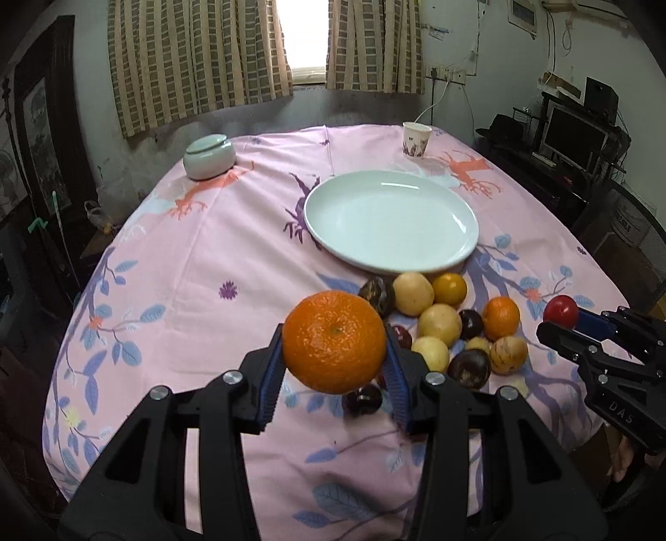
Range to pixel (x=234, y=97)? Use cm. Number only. 84.1
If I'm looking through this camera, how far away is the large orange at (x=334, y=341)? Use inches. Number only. 3.6
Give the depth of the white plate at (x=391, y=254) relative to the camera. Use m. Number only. 0.322
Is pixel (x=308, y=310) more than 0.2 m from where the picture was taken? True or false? false
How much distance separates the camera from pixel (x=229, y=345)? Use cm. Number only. 24.1
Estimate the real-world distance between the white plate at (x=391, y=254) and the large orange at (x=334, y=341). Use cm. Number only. 24.6
